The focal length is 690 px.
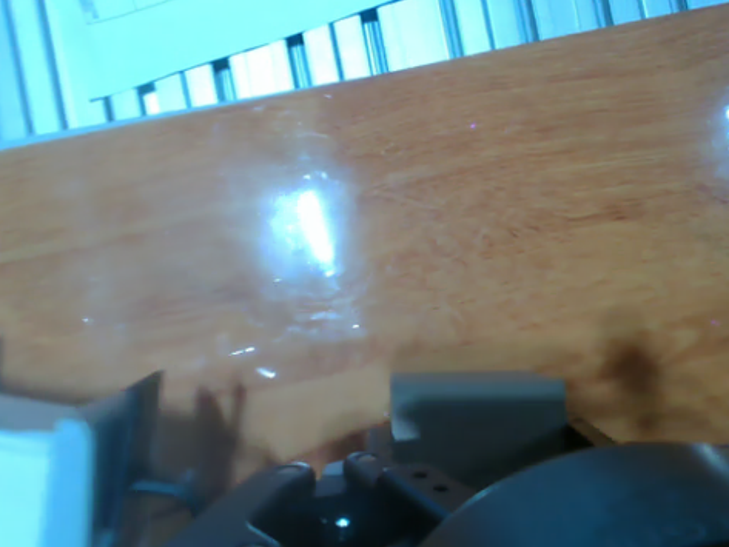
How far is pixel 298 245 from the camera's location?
1.323 ft

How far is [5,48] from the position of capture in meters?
0.403

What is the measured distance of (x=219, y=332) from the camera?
0.401m

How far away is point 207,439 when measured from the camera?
15.72 inches

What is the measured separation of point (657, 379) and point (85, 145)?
358mm

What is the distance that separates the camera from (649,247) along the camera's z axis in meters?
0.410

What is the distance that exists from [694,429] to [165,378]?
1.008ft

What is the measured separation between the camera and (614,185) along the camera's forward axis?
41.0 centimetres

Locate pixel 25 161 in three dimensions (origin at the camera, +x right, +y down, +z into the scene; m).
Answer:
(-0.195, -0.065, 0.400)

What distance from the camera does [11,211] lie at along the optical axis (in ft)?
1.310

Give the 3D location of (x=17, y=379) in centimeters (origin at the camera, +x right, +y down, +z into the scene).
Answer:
(-19.8, 6.1, 39.7)

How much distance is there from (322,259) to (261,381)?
79 millimetres

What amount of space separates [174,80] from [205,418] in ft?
0.643

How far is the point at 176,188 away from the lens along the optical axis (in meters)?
0.402

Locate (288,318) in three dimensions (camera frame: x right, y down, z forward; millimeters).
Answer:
(-44, 26, 402)

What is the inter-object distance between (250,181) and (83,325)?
0.126m

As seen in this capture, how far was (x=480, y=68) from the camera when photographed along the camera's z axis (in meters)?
0.409

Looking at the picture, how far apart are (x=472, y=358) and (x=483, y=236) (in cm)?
7.1
